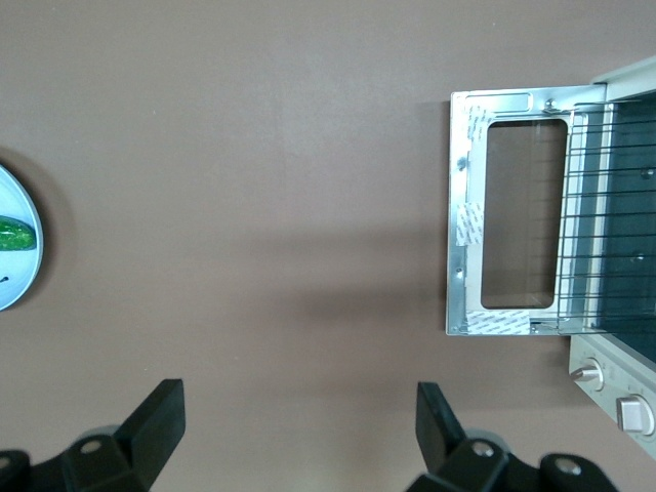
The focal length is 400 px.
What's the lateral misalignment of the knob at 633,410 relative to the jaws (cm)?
29.4 centimetres to the right
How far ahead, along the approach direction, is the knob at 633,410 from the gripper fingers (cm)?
20.3 centimetres
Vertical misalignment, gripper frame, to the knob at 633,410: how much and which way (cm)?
12.9 centimetres down
